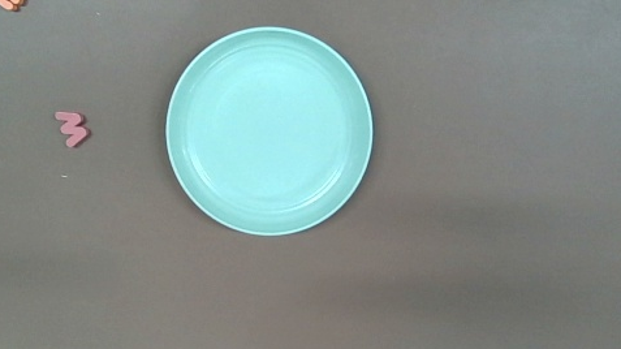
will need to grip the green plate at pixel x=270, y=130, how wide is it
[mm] The breadth of the green plate at pixel x=270, y=130 is about 198 millimetres.
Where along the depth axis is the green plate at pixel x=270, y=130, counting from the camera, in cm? The distance from the camera to the green plate at pixel x=270, y=130 is 50.2 centimetres.
